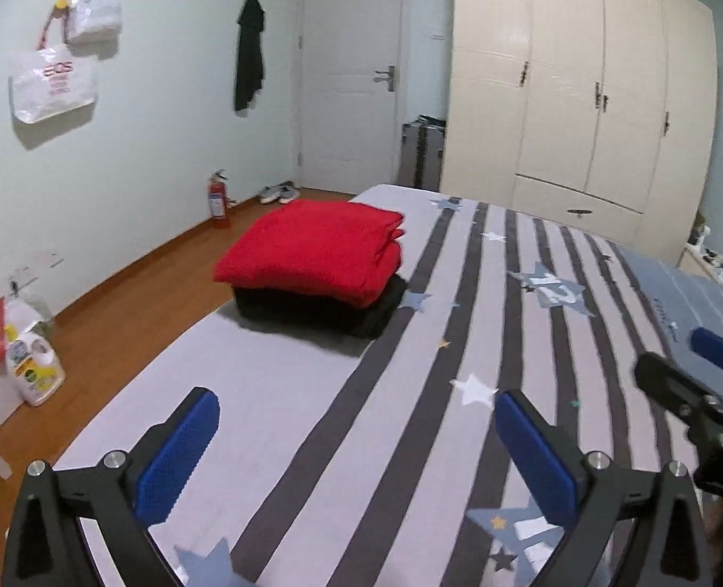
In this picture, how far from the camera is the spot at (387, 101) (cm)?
202.4
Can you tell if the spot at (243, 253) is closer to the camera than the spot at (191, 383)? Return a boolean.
False
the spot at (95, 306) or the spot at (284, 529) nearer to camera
spot at (284, 529)
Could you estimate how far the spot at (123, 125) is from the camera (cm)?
114.9
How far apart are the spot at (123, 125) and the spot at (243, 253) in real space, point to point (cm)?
141.7
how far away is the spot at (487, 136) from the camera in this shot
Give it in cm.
145.9
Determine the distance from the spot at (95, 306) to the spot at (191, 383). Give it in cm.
135.5
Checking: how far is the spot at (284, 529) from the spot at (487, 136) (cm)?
174.1
